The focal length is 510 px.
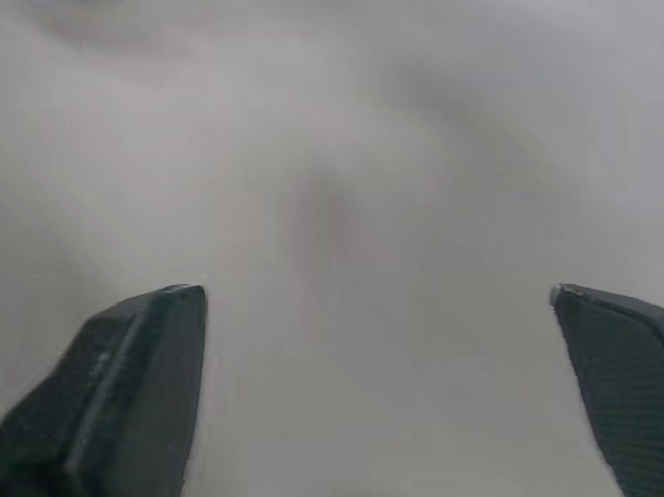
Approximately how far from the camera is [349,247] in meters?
0.166

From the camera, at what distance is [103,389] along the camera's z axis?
0.060 metres

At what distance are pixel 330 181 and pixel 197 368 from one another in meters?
0.107

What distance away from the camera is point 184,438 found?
7.7 cm

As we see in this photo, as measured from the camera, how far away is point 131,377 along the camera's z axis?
0.205 feet

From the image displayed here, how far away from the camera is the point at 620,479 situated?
7.6cm

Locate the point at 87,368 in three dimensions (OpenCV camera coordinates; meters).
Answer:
(-0.030, 0.015, 0.063)

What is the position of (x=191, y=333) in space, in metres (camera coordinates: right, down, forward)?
(-0.024, 0.014, 0.086)

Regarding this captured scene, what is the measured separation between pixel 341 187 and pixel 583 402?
0.110 m

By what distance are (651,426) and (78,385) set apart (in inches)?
3.00

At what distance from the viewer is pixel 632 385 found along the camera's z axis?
0.074 m

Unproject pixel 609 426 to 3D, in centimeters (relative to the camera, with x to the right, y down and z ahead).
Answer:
(4.4, 2.8, 8.0)

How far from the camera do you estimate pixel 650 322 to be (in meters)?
0.074

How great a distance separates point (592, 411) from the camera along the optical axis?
8.6 cm

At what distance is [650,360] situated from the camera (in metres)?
0.071
